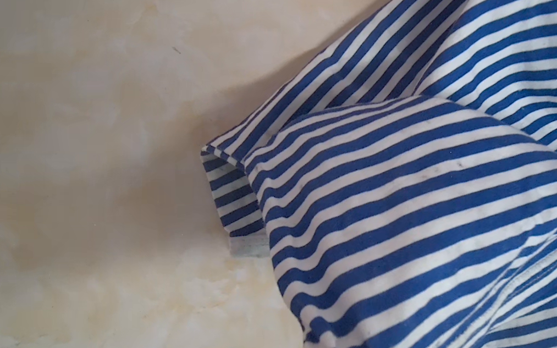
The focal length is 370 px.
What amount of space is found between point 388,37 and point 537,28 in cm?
7.2

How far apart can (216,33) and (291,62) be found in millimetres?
42

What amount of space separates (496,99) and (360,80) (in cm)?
7.0

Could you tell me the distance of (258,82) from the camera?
0.696ft

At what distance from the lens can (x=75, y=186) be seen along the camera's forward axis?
20.4cm

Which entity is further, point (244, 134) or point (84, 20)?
point (84, 20)

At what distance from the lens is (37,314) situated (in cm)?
19.6

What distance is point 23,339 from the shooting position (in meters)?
0.194

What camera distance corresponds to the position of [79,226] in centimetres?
20.2

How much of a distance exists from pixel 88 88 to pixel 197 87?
0.055 meters

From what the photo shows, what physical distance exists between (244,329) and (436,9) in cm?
19.3

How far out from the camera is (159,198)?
20.4cm

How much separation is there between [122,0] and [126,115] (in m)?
0.057

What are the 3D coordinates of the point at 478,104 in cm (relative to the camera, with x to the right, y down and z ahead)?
(10.1, -3.2, 18.1)

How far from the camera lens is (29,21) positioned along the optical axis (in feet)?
0.706

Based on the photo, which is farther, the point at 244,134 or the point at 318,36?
the point at 318,36

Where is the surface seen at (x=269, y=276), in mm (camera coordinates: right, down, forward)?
(-4, 53, 199)

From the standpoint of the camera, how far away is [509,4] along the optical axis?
0.176 m

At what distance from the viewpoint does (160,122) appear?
20.9 cm

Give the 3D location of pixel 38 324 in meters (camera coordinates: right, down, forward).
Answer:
(-0.121, 0.073, 0.195)

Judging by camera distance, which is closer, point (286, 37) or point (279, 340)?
point (279, 340)
